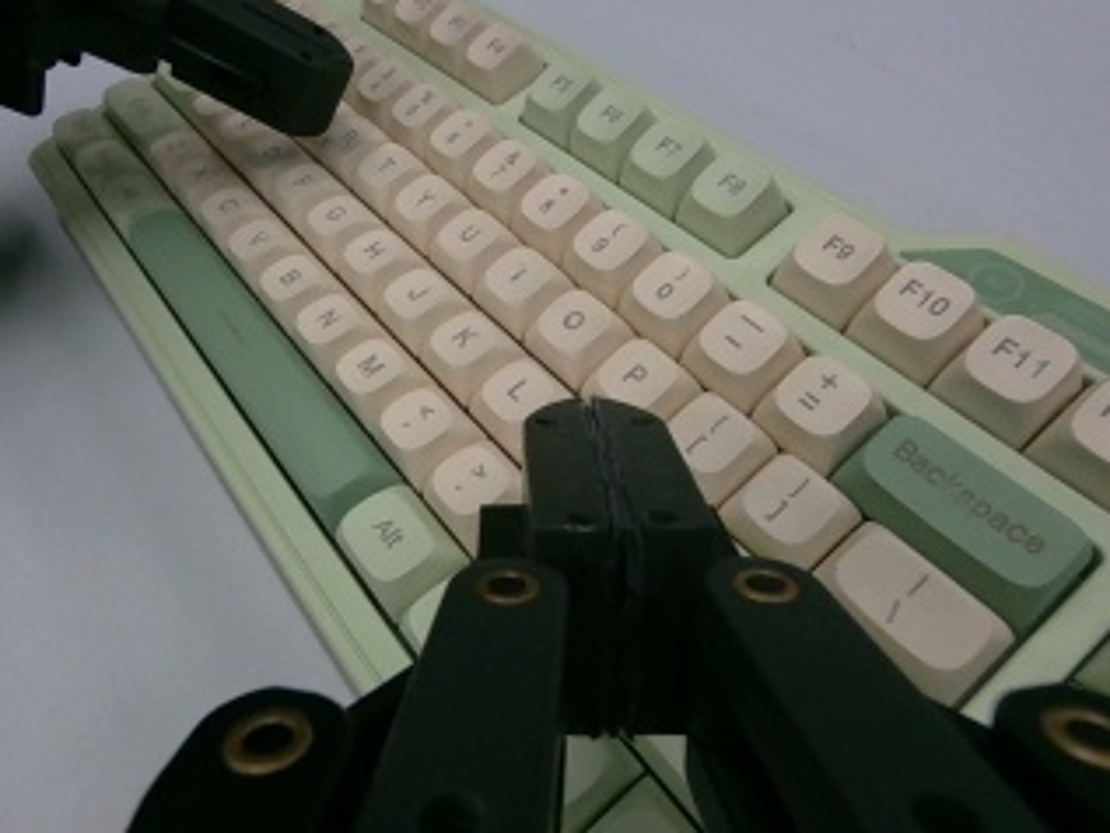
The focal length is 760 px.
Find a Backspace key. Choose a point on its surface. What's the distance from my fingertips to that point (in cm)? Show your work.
Where the fingertips would meet: pixel (580, 456), depth ≈ 11.2 cm
Backspace key: pixel (961, 502), depth ≈ 12.1 cm
Ahead = object depth − fingertip depth = 12.1 − 11.2 = 0.9 cm
Right of the fingertips ≈ 6.2 cm
Down from the fingertips ≈ 0.8 cm
Total distance = √(ahead² + right² + down²) = √(0.9² + 6.2² + 0.8²) = 6.3 cm
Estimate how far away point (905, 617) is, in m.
0.12
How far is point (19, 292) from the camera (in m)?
0.25
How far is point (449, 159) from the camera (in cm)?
19.3
